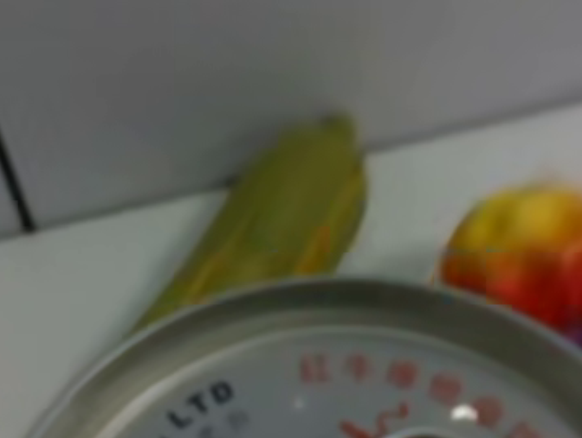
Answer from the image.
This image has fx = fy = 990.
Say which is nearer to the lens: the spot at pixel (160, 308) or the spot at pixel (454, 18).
the spot at pixel (160, 308)

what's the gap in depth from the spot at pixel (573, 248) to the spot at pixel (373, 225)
3.7 inches

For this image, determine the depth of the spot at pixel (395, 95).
16.3 inches

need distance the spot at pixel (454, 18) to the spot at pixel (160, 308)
6.8 inches

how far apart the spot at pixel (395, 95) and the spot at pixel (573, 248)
5.2 inches

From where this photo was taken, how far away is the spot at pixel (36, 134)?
14.2 inches

